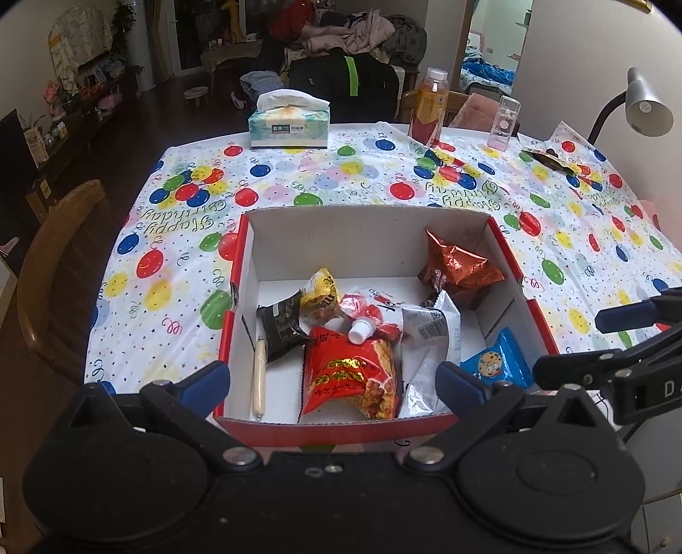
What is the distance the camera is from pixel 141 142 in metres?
2.12

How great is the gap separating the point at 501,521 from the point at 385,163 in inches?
24.41

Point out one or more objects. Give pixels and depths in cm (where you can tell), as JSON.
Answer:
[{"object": "curved wooden chair", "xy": [51, 255]}, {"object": "round table", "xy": [298, 187], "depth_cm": 51.7}, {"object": "dark wooden floor", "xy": [140, 111], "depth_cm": 266.8}]

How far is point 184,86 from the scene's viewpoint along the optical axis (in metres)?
3.14

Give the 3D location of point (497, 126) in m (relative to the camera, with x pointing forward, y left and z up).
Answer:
(0.652, -0.413, 0.415)

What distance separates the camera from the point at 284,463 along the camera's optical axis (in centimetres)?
5.8

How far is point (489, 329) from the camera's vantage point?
1.115 ft

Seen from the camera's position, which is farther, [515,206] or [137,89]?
[137,89]

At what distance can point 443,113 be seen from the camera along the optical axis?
1.884 feet

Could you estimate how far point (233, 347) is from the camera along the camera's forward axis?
0.766 ft

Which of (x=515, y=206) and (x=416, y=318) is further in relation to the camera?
(x=515, y=206)

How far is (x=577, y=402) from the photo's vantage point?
0.07 m

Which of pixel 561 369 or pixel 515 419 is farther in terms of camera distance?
pixel 561 369

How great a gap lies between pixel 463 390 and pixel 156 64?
5.17m

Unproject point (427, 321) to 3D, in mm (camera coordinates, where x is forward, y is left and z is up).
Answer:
(270, -81, -28)

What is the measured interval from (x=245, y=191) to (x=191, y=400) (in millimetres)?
462

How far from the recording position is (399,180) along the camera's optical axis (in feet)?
1.80

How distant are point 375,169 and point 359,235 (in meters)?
0.28
